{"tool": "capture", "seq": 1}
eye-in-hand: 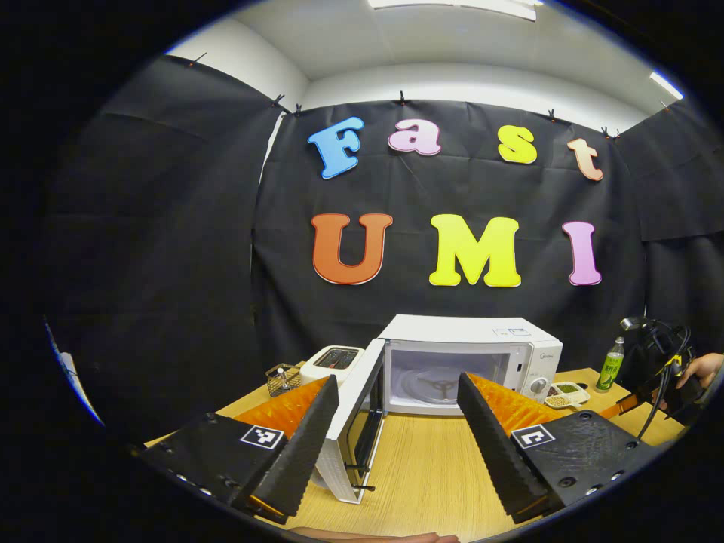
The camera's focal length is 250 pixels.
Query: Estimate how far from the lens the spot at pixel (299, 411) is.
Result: about 9.9cm
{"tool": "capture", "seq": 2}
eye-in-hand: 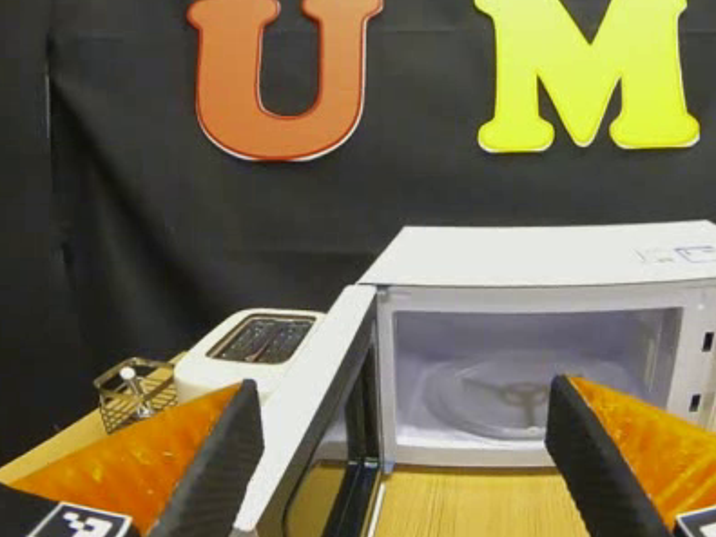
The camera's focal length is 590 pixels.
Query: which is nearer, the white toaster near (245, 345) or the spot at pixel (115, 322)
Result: the white toaster near (245, 345)
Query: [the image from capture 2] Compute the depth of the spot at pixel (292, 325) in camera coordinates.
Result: about 59.5cm
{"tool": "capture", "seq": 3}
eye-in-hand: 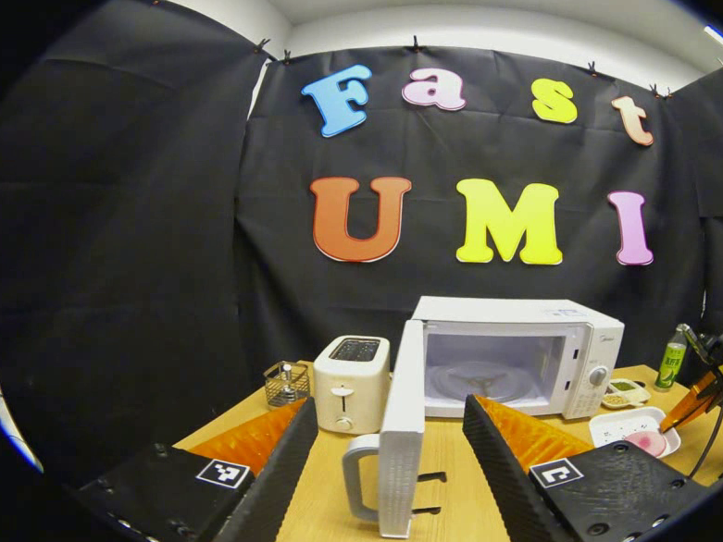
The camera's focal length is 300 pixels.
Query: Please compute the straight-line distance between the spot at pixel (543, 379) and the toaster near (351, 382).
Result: about 38.1cm
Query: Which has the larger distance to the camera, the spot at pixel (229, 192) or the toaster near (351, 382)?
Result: the spot at pixel (229, 192)
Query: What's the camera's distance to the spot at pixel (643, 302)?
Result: about 62.6cm
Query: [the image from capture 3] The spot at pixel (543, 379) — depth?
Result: about 46.9cm
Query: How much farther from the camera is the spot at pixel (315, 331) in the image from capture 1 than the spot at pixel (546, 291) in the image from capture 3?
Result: 12.5cm
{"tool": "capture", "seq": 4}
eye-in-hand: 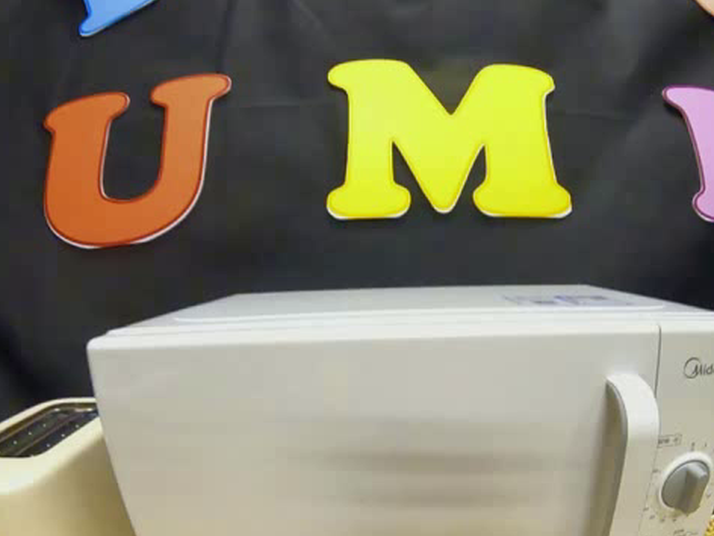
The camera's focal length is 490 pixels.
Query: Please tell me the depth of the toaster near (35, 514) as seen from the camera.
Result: about 21.0cm
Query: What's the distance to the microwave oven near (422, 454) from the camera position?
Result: about 22.9cm
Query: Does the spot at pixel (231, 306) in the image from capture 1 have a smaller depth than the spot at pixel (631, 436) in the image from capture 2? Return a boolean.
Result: false
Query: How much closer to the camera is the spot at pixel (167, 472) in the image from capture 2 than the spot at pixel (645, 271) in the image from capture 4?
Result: 49.1cm
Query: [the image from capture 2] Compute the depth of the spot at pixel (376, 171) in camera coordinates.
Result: about 81.2cm
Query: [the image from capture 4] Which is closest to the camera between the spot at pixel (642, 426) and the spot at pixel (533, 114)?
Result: the spot at pixel (642, 426)
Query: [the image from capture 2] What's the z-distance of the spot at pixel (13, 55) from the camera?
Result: about 73.5cm
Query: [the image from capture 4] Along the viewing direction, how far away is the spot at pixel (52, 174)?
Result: about 61.9cm
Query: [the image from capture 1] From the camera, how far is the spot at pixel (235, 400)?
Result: about 75.2cm
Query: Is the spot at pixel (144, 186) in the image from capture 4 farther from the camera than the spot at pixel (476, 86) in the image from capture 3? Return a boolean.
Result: false
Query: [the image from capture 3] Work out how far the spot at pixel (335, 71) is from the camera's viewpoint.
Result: about 85.5cm
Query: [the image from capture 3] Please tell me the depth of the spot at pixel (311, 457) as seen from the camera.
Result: about 37.4cm
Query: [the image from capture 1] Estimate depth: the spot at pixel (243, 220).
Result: about 85.3cm
